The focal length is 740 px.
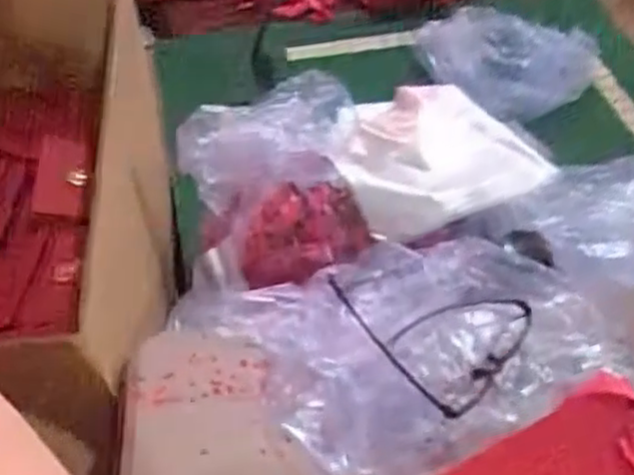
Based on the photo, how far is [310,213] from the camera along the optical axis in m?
0.92

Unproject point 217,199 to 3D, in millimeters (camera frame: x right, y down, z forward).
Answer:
(-121, -47, 899)

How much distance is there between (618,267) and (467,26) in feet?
2.04

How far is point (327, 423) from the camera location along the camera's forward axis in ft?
1.89

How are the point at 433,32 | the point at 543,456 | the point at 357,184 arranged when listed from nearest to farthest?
the point at 543,456
the point at 357,184
the point at 433,32

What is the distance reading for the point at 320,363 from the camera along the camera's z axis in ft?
1.96

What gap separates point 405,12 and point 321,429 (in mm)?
1146

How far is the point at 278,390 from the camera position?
600 mm

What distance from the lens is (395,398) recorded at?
579 mm

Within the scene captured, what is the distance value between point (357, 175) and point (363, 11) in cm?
71.1

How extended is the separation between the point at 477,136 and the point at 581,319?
1.437 ft

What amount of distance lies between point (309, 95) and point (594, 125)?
578 millimetres

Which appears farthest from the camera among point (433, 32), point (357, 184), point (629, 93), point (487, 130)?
point (433, 32)

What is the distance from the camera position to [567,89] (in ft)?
4.05

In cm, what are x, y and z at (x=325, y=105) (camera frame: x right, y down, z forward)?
(1.1, -16.8, 94.5)

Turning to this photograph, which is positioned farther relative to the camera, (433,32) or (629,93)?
(433,32)

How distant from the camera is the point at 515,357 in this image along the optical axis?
0.62 metres

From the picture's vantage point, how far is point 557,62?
1207mm

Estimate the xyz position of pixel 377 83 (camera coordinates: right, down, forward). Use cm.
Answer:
(11.3, -28.7, 138.2)

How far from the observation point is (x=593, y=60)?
121.4 centimetres

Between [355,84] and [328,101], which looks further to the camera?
[355,84]

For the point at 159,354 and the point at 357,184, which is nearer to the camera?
the point at 159,354

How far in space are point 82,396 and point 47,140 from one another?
37.7cm
